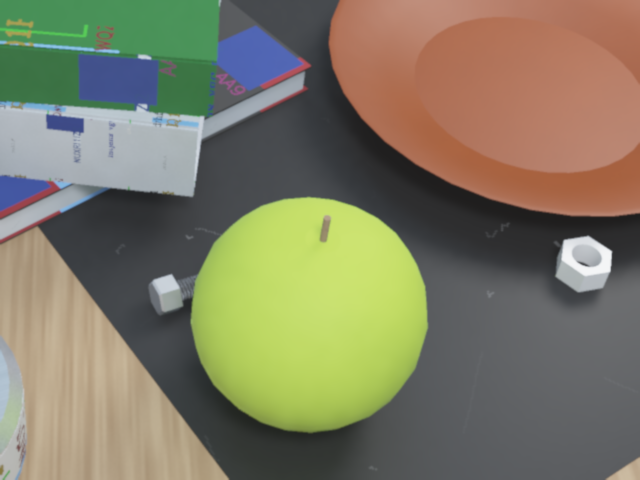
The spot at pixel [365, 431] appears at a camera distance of 44.6 centimetres.
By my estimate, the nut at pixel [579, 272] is 49.9 centimetres from the camera.
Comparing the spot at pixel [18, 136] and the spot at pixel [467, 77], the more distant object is the spot at pixel [467, 77].
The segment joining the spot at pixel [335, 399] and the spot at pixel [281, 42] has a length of 21.7 centimetres.
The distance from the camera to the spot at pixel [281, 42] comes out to 56.8 centimetres.
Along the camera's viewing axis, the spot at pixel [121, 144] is 47.6 centimetres out.
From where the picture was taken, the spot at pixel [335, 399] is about 40.2 centimetres away.
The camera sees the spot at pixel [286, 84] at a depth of 55.7 centimetres.
